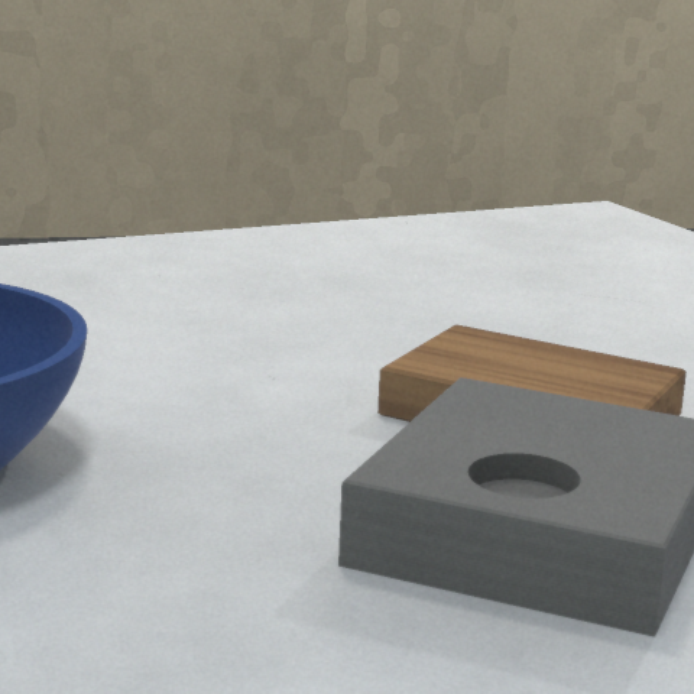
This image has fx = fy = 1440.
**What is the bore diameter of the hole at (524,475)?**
around 21 mm

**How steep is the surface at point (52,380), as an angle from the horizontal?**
around 78 deg

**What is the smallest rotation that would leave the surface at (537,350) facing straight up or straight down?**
around 0 deg

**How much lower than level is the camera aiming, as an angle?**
around 18 deg

